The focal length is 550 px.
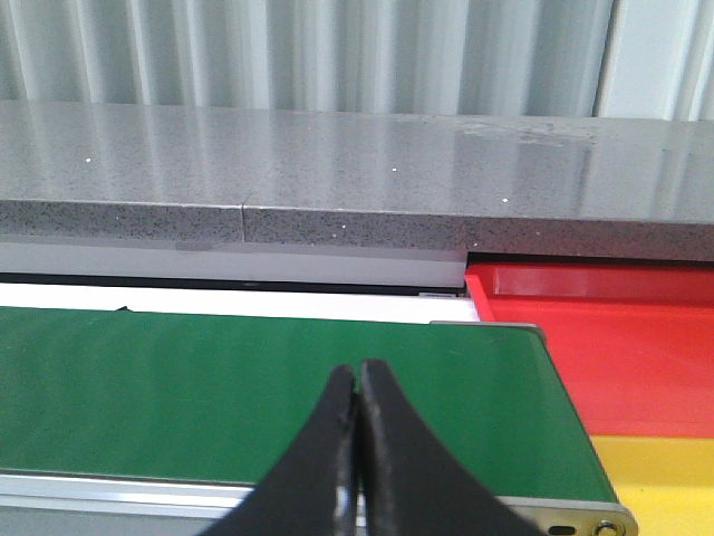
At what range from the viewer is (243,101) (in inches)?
38.43

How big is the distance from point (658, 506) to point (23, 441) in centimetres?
35.1

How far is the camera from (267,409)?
0.299m

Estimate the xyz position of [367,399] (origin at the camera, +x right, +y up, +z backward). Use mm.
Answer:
(2, -25, -95)

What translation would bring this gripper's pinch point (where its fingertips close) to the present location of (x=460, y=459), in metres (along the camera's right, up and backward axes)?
(0.049, -0.067, -0.152)

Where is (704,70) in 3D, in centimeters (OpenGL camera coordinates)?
(57.5, 30.1, -90.6)

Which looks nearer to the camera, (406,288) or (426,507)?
(426,507)

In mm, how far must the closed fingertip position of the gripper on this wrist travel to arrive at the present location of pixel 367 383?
18

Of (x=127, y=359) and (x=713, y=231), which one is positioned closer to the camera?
(x=127, y=359)

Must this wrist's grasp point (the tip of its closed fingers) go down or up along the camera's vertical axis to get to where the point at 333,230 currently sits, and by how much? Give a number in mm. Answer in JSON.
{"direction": "up", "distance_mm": 56}

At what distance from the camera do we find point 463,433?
0.285 m

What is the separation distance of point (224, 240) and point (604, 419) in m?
0.365

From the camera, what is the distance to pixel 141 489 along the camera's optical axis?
0.254 m

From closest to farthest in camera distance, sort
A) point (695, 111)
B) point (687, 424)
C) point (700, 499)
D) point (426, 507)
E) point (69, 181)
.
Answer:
point (426, 507), point (700, 499), point (687, 424), point (69, 181), point (695, 111)

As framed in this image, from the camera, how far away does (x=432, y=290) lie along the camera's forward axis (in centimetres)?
58.0

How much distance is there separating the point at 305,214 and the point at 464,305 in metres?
0.184

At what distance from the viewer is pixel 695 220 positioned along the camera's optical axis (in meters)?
0.512

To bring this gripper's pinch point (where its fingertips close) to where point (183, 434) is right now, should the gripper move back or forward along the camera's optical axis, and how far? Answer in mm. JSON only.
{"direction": "forward", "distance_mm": 164}

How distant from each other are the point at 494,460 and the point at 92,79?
972 mm

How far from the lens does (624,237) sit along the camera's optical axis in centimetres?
51.5

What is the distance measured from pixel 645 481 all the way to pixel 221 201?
416mm

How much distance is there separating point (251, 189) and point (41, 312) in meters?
0.247

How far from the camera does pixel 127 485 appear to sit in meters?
0.254

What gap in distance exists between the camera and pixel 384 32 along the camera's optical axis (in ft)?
3.025

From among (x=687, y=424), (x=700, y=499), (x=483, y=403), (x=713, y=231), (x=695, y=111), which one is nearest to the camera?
(x=483, y=403)

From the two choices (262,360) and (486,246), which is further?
(486,246)

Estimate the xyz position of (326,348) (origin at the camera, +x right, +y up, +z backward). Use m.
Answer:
(-0.018, -0.060, -0.353)
